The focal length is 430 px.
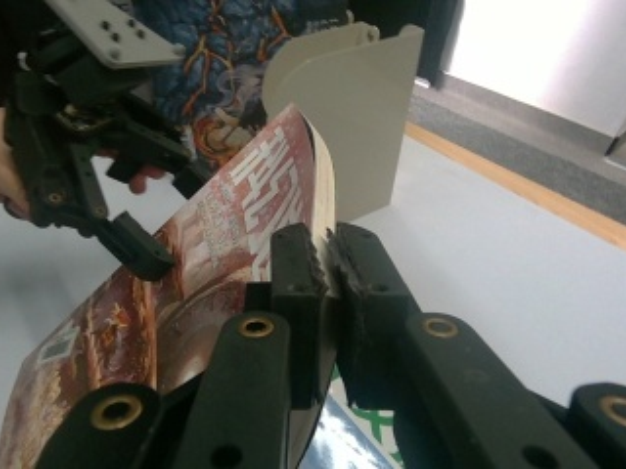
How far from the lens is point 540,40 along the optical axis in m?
1.60

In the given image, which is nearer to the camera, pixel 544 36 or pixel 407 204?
pixel 407 204

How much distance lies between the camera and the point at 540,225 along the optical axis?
415 millimetres

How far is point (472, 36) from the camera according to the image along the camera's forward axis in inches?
70.01

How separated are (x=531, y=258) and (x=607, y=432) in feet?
1.20

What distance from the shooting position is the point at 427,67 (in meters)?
1.97

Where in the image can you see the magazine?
(192, 284)

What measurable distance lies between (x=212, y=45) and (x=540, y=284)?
0.35m

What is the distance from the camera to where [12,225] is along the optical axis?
408mm

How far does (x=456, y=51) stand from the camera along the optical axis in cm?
186.4

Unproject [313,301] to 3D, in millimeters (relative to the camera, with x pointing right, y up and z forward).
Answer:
(0, -12, 78)

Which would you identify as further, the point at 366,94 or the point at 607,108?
the point at 607,108

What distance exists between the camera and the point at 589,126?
5.362 feet

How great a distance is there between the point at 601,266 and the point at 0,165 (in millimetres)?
461

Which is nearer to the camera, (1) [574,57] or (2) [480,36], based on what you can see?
(1) [574,57]

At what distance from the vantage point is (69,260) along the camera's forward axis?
1.229 ft

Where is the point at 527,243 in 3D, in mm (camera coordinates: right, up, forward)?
(193, -8, 398)

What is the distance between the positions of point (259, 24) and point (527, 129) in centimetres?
165.2
